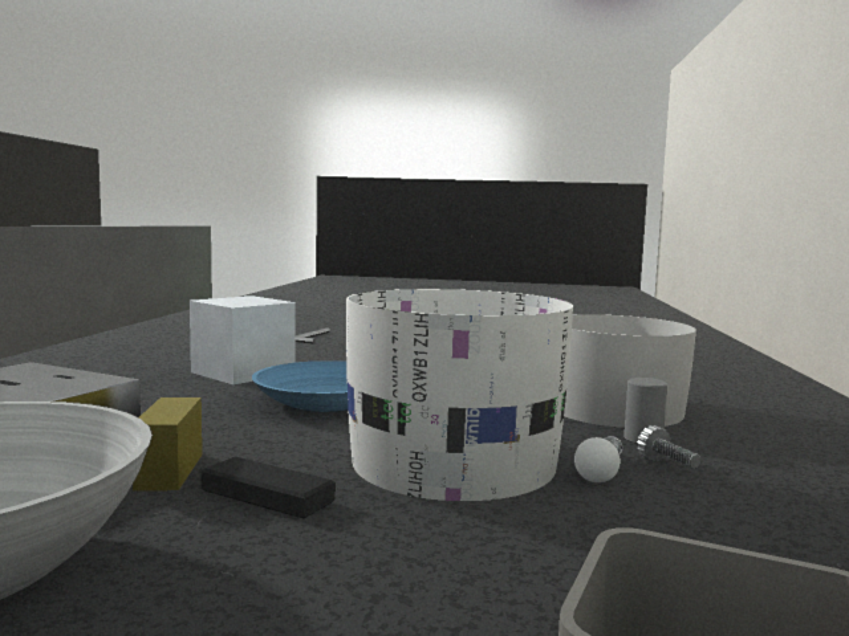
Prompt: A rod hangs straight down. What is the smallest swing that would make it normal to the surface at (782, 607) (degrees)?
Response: Approx. 90 deg

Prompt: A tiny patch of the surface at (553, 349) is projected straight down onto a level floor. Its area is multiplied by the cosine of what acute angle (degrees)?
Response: Approx. 89 deg

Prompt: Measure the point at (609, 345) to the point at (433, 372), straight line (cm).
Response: Approx. 17.0 cm

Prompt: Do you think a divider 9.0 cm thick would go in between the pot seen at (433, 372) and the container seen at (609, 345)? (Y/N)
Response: N

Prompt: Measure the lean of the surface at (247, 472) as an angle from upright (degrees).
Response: Approx. 89 deg

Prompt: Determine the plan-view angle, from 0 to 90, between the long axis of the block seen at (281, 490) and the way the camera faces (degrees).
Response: Approx. 61 deg

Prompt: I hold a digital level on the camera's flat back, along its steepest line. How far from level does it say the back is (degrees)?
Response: Approx. 82 deg

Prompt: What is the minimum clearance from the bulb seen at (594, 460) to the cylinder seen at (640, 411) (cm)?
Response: Approx. 4.8 cm

